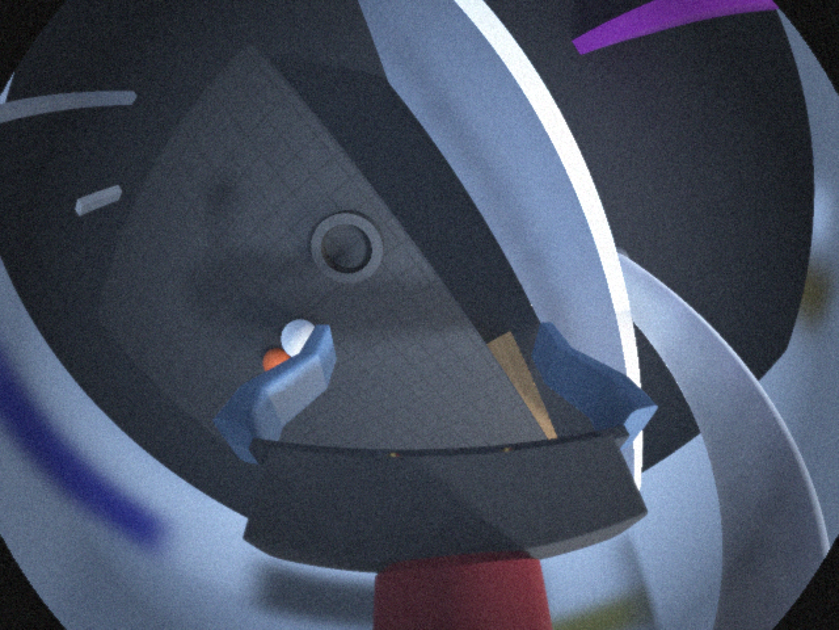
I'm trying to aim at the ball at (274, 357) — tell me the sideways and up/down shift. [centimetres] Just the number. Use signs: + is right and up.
-26.5, -23.1

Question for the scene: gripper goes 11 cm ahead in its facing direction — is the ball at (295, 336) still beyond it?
Yep.

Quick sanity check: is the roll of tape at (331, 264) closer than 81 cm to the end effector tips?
Yep.

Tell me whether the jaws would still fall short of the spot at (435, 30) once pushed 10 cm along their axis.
Yep.

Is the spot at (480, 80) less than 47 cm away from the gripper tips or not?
Yep.

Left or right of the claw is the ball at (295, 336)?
left

